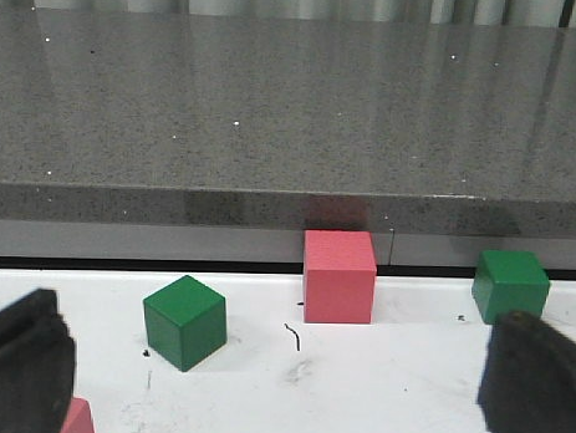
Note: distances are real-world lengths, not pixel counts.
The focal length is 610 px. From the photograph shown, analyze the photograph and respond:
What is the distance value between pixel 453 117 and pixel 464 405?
0.355 m

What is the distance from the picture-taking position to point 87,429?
1.289ft

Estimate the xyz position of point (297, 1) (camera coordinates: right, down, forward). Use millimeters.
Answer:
(18, -379, 1073)

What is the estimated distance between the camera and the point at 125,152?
0.607 m

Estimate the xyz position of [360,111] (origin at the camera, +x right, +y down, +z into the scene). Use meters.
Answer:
(0.085, -0.124, 0.716)

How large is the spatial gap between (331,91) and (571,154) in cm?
29.0

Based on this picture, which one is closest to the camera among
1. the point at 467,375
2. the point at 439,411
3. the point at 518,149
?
the point at 439,411

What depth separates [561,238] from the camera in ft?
1.890

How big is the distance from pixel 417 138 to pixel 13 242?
0.422 m

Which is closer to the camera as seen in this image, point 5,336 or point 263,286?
point 5,336

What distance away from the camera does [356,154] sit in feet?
2.025

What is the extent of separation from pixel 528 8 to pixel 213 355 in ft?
2.961

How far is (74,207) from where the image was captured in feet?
1.846

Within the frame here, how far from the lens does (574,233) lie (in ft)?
1.875

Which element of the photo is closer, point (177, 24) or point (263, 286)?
point (263, 286)

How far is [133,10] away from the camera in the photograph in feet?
3.543

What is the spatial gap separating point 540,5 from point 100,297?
91.6cm

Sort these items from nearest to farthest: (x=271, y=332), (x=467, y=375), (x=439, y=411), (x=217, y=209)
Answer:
(x=439, y=411) < (x=467, y=375) < (x=271, y=332) < (x=217, y=209)

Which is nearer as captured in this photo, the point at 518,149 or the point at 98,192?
the point at 98,192

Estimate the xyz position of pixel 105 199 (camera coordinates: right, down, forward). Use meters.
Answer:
(-0.167, -0.015, 0.558)

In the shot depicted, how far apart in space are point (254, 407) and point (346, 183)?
218 mm

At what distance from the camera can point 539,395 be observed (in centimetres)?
8.7

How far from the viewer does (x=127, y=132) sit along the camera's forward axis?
64.6cm
